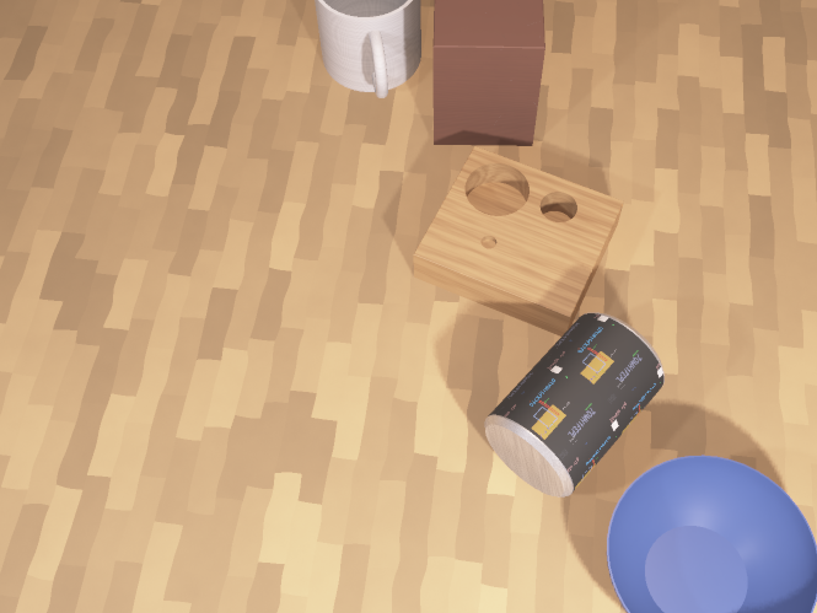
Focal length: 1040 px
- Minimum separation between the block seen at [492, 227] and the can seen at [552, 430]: 0.007 m
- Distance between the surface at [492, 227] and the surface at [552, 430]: 0.186 m
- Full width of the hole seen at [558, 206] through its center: 0.028 m
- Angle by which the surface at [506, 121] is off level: 90 deg
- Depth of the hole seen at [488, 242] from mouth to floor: 0.005 m
